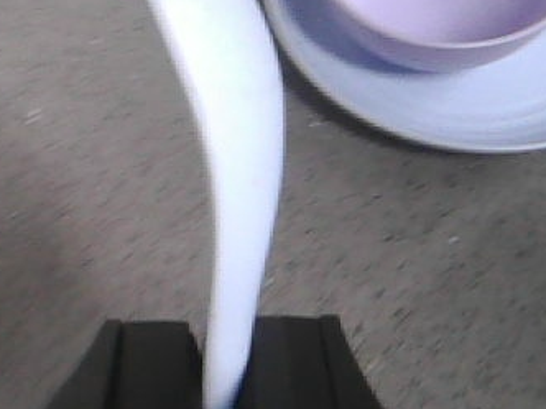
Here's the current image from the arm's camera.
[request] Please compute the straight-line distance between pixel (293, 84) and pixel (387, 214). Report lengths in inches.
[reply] Somewhere around 3.4 in.
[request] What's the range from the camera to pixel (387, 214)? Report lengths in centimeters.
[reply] Close to 39.8 cm.
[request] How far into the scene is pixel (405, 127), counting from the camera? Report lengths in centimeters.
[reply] 39.4 cm or so.
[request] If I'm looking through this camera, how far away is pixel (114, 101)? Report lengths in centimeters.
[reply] 42.9 cm or so.
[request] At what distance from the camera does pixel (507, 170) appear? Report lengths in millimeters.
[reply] Approximately 409 mm.
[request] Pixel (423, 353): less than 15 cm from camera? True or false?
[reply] false
